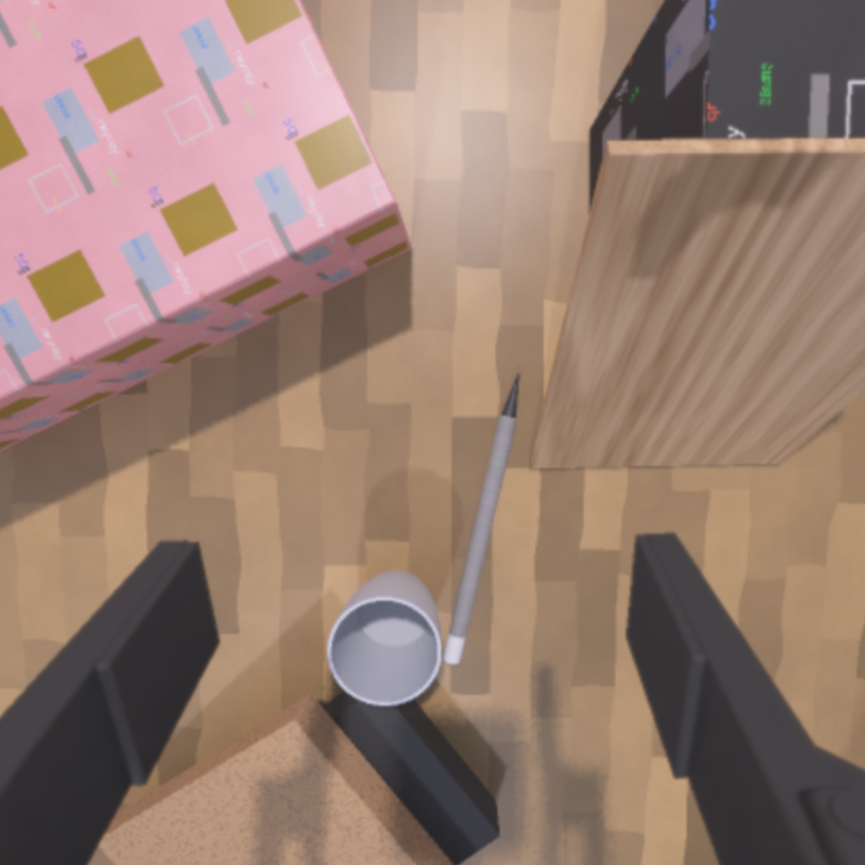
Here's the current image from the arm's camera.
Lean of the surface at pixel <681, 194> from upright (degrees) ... 32°
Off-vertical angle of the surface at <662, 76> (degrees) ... 0°
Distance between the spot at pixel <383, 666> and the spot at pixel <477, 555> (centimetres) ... 6.9 cm
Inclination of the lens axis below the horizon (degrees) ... 84°
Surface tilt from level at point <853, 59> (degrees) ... 0°
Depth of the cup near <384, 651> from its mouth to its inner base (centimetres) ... 4.6 cm
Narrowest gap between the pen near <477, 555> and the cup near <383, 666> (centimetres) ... 1.0 cm
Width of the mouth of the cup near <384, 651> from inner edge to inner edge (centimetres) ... 4.6 cm
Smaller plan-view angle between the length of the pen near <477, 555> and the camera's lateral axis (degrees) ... 78°
